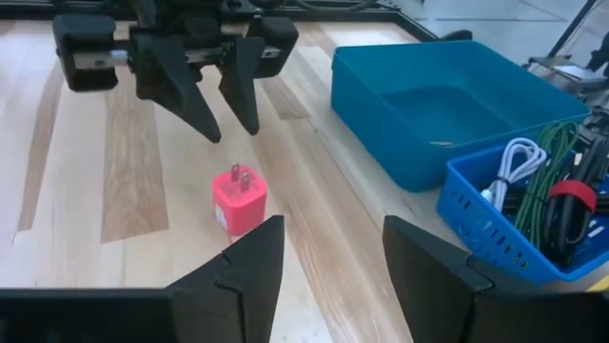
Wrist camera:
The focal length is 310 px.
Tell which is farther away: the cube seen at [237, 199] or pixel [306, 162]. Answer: pixel [306, 162]
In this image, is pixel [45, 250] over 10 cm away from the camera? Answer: yes
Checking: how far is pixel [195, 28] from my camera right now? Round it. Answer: about 24 cm
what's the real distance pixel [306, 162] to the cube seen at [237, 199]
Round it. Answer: about 11 cm
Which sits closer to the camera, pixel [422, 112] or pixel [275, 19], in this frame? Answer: pixel [275, 19]
